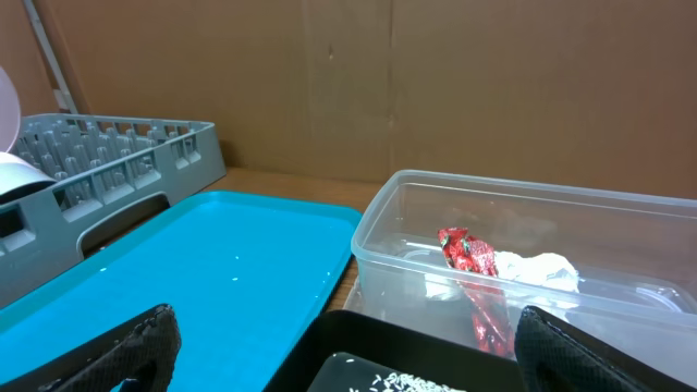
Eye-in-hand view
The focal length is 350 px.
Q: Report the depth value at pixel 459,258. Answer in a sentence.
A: From where the picture was taken, pixel 459,258 is about 36.1 centimetres away.
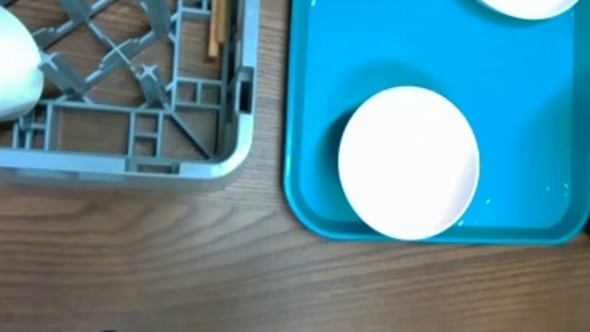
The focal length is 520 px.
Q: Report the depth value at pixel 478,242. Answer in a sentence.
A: From where the picture was taken, pixel 478,242 is about 44.4 centimetres away.
